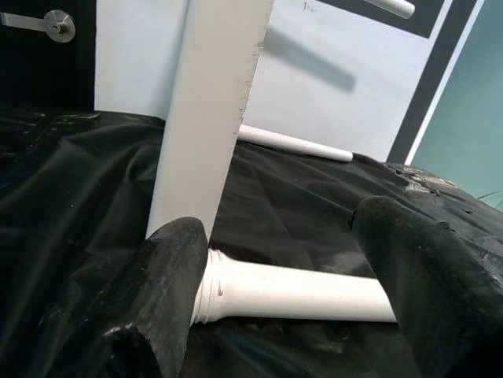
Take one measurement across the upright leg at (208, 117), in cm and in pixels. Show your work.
Actual size ~ 3.7 cm
Edges: (169, 110), (240, 123)
Apparent size = sqrt((240 - 169)**2 + (123 - 110)**2) = 72 px
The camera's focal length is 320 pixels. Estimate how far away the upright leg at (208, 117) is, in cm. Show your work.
Depth = focal length * actual size / apparent size = 320 * 3.7 / 72 = 16.4 cm
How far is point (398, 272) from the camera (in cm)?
7.9
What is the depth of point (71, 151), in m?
0.41
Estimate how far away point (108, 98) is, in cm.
66.8
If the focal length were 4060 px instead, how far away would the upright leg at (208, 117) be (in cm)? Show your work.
Depth = focal length * actual size / apparent size = 4060 * 3.7 / 72 = 208.6 cm
